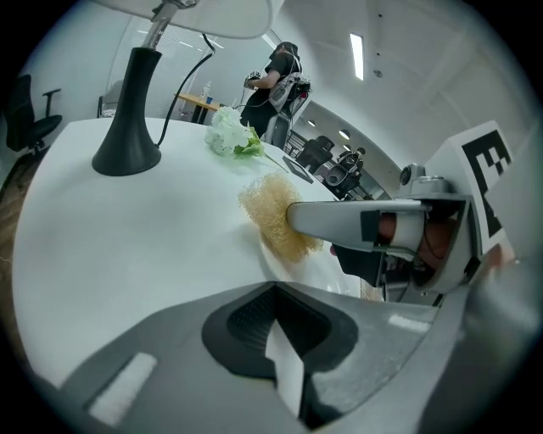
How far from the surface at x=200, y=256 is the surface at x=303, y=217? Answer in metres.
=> 0.090 m.
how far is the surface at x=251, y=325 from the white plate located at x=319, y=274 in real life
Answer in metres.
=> 0.115 m.
